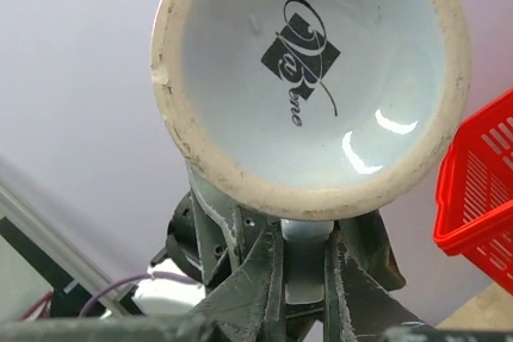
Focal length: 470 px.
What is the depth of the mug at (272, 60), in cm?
9.6
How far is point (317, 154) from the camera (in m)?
0.098
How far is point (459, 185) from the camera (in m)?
0.635
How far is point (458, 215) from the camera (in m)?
0.579
